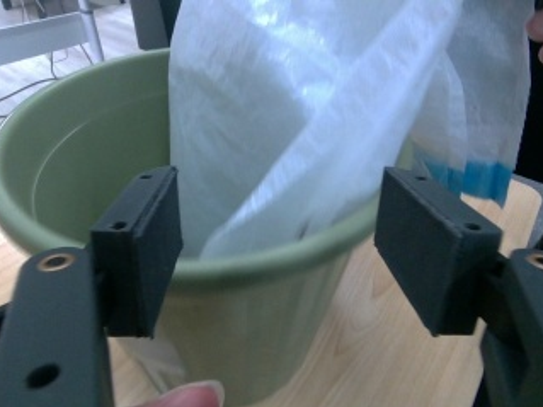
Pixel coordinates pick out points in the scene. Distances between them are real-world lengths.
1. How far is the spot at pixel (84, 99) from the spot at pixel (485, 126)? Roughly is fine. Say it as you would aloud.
Twenty-five centimetres
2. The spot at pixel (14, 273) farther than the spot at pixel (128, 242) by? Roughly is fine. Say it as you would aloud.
Twenty-eight centimetres
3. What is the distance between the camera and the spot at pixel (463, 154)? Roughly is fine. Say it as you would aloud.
Twenty-two centimetres
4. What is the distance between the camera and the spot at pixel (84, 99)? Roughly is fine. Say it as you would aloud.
Twenty-four centimetres
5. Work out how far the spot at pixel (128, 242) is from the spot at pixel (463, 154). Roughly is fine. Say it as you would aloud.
Twenty-one centimetres
